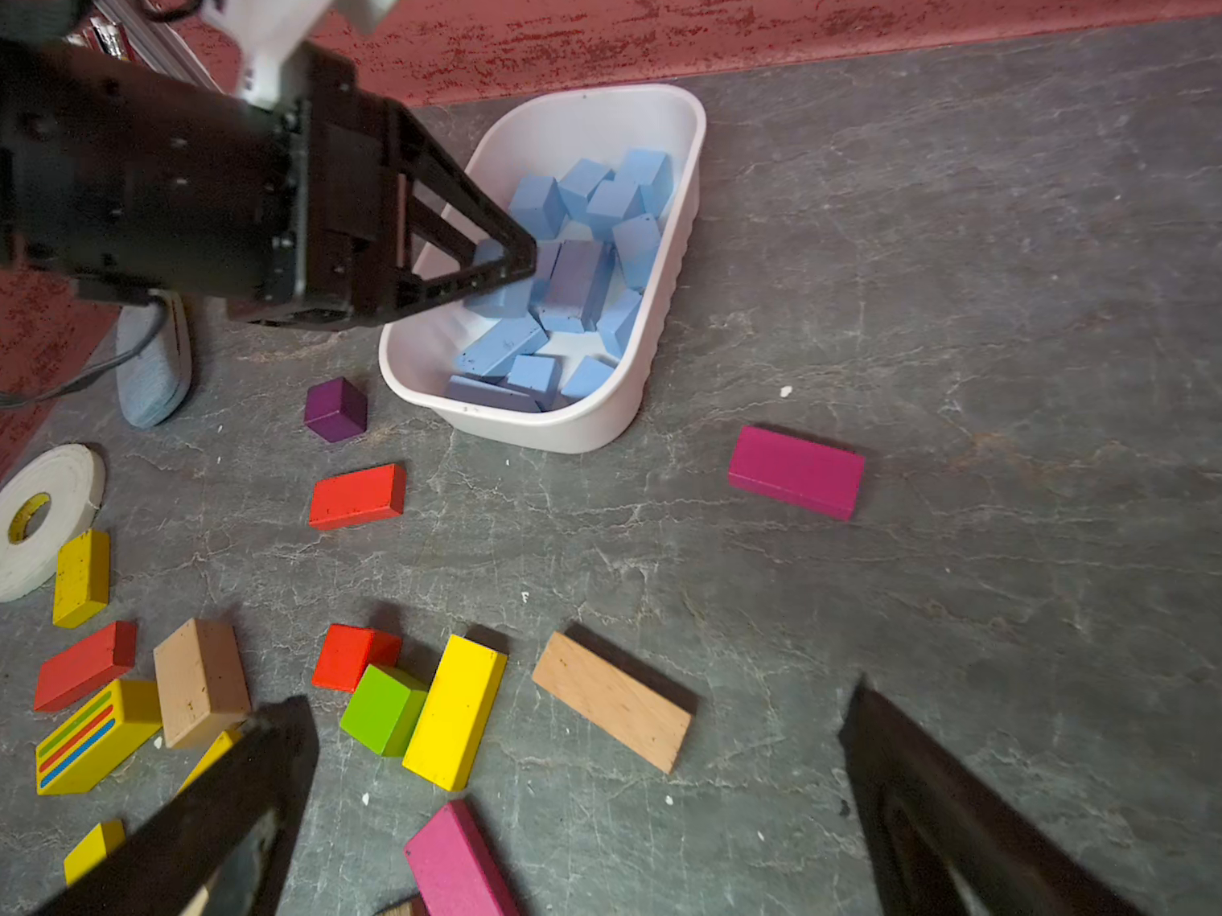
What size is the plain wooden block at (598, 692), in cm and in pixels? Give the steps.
True size ~ 7.3 cm
Edge pixels: (541, 656), (680, 745)
Size in the image = sqrt((680 - 541)**2 + (745 - 656)**2) = 165 px
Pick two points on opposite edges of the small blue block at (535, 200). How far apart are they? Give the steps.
True size ~ 4.3 cm
Edge pixels: (519, 184), (561, 226)
Size in the image = sqrt((561 - 519)**2 + (226 - 184)**2) = 59 px
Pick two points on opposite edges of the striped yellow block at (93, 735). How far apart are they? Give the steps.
True size ~ 3.7 cm
Edge pixels: (75, 713), (118, 764)
Size in the image = sqrt((118 - 75)**2 + (764 - 713)**2) = 67 px
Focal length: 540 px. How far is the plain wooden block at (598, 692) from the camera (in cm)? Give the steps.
Distance from the camera = focal length * true size / size in the image = 540 * 7.3 / 165 = 23.9 cm
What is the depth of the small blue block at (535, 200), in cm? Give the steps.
Distance from the camera = focal length * true size / size in the image = 540 * 4.3 / 59 = 39.4 cm
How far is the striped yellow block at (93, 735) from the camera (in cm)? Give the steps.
Distance from the camera = focal length * true size / size in the image = 540 * 3.7 / 67 = 29.8 cm
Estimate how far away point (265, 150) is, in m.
0.155
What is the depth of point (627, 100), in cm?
37.5
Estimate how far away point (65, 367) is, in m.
0.600
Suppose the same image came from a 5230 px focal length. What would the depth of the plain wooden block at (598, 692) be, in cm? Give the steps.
Distance from the camera = focal length * true size / size in the image = 5230 * 7.3 / 165 = 231.4 cm
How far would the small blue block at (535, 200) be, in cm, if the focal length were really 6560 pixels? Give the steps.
Distance from the camera = focal length * true size / size in the image = 6560 * 4.3 / 59 = 478.1 cm
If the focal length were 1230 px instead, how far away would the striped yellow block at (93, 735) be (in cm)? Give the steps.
Distance from the camera = focal length * true size / size in the image = 1230 * 3.7 / 67 = 67.9 cm
